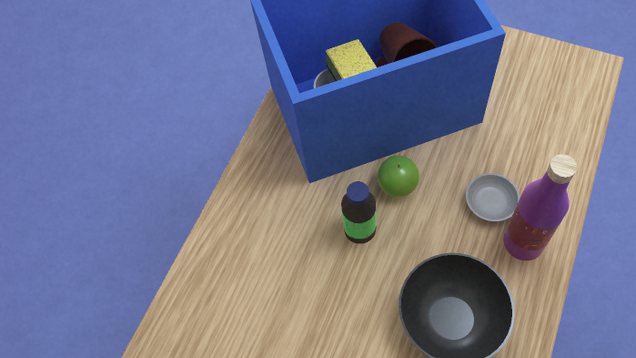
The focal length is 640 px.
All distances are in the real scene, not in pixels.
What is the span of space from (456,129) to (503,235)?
0.190 meters

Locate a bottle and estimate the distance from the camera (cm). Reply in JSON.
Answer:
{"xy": [540, 210], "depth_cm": 78.9}

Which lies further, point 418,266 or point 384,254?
point 384,254

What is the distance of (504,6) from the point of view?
192.5cm

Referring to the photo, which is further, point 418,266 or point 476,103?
point 476,103

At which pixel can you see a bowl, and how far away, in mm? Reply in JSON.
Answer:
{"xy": [456, 309], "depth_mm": 891}

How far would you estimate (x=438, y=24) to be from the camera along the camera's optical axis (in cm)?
103.9

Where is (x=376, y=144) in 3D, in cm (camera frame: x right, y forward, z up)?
(8.9, 97.4, 5.3)

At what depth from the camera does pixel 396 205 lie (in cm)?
97.7

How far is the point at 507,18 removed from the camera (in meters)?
1.903

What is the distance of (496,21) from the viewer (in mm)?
849

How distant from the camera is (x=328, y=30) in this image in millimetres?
1005

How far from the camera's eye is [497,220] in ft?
3.054

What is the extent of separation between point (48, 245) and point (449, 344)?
1187 mm

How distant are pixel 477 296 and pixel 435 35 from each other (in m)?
0.446

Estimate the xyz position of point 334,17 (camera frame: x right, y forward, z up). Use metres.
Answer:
(0.025, 0.985, 0.249)

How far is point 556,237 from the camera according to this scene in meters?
0.931

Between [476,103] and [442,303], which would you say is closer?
[442,303]

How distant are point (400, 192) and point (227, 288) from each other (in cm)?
29.0
